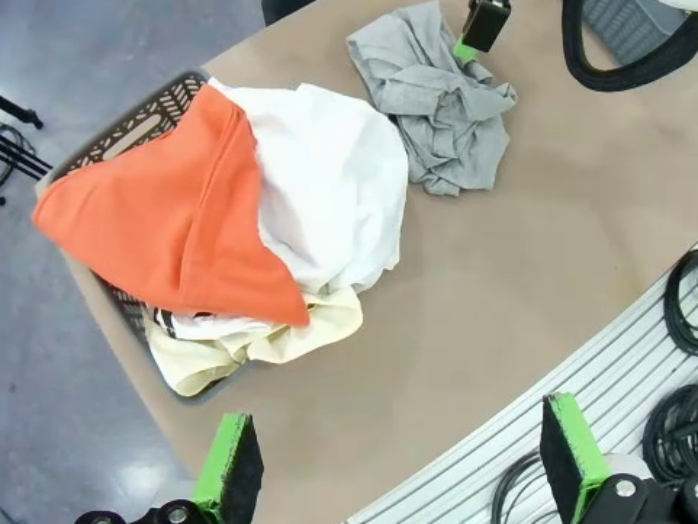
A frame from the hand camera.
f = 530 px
### What distance separates the point at (508, 346) from the camera in cm? Return JSON.
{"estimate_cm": 62.4}

### How far from the camera would you say the point at (658, 219) is in cm? Return JSON.
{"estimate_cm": 65.0}

### Depth order question: does the point at (476, 73) come after the point at (60, 116) going away from the camera? Return JSON.
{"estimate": false}

### Need depth of the point at (414, 247) from the camera. (Unit: cm) Return JSON.
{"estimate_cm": 63.9}

### Quick check: how far is the point at (311, 42) from the point at (60, 116) in cm? Return JSON.
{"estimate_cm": 131.6}

### What distance is the point at (659, 186) from the camera at in cm? Return JSON.
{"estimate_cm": 65.7}

